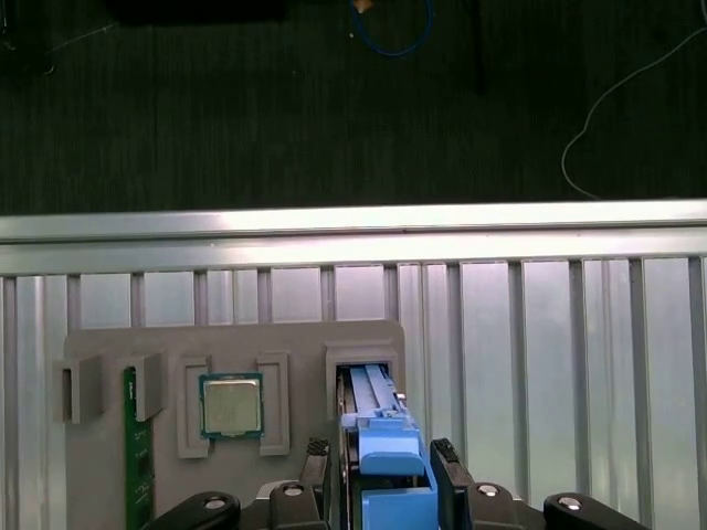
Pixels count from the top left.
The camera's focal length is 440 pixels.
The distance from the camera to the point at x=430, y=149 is 109.6 cm.
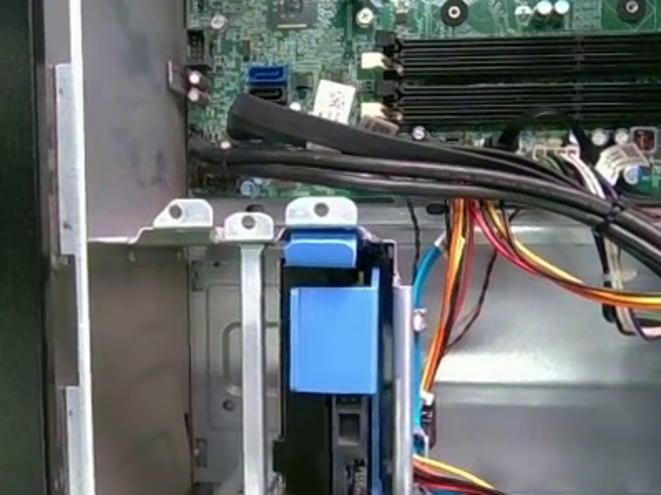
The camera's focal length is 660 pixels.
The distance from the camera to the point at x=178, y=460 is 29.1 cm.
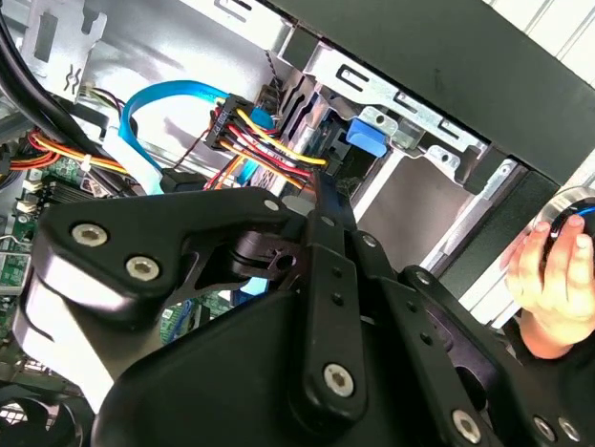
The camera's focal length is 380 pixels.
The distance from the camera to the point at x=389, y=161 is 17.1 cm.
